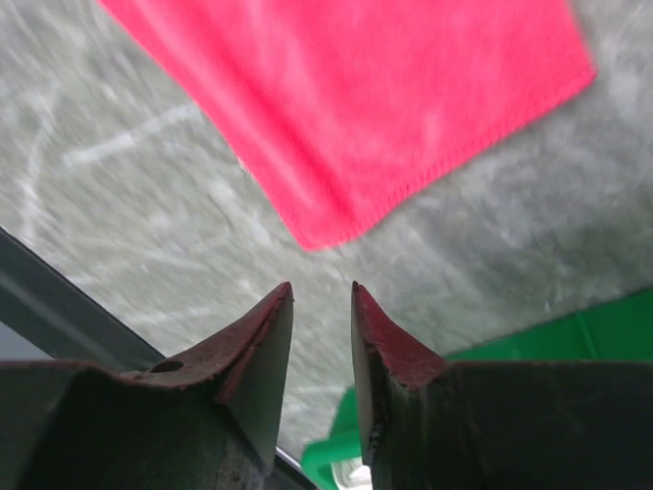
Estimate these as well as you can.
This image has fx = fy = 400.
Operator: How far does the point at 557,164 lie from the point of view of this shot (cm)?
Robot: 17.5 cm, roughly.
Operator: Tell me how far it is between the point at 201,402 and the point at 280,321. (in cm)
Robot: I'd say 6.2 cm.
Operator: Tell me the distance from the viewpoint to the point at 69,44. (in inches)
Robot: It's 7.9 in away.
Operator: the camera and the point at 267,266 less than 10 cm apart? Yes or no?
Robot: No.
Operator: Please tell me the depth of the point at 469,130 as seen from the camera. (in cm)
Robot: 17.2 cm, roughly.
